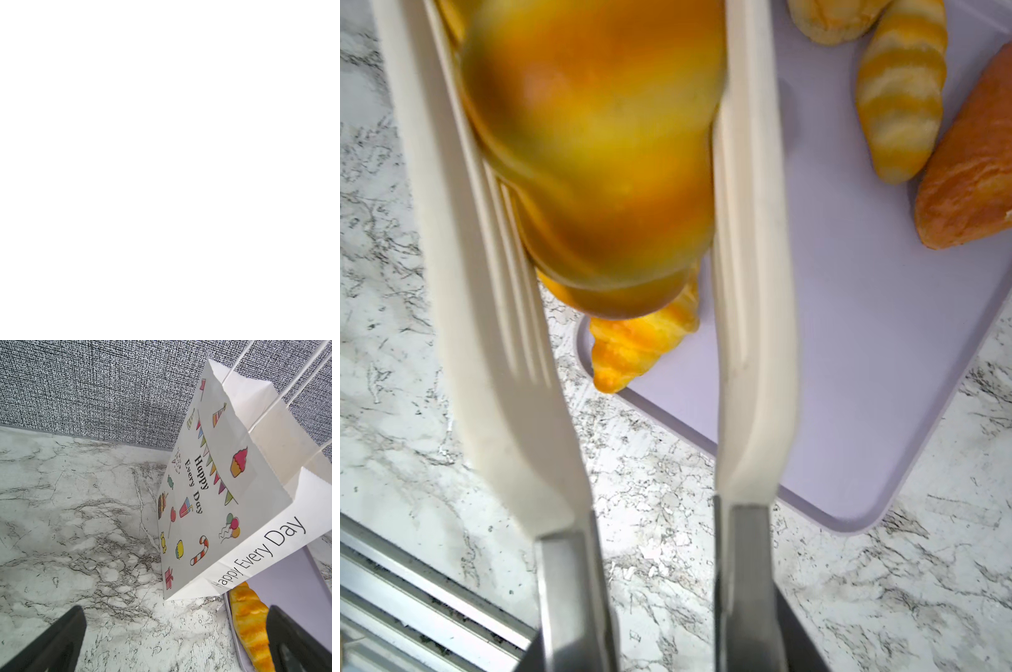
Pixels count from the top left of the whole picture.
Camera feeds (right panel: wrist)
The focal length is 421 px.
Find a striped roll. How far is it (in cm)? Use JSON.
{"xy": [899, 89], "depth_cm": 28.7}
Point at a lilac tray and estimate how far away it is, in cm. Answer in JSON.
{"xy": [873, 361], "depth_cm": 32.2}
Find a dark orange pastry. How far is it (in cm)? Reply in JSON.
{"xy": [996, 147], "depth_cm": 27.8}
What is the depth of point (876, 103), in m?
0.295
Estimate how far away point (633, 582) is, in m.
0.334
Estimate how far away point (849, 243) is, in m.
0.322
